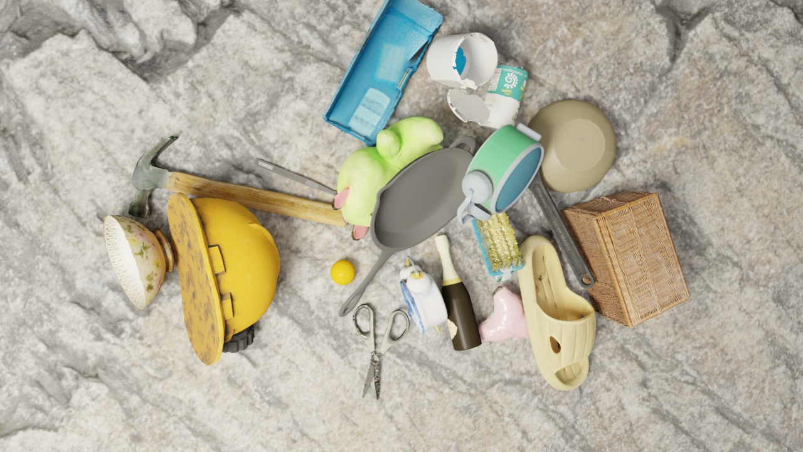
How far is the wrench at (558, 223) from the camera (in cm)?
90.9
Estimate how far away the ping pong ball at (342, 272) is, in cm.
91.2
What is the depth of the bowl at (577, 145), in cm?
91.5
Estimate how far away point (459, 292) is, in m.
0.900
